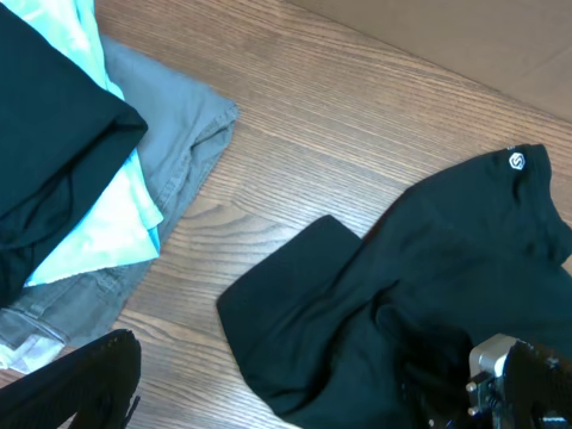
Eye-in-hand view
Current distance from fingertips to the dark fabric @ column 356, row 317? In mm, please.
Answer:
297 millimeters
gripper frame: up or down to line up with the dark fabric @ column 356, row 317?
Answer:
down
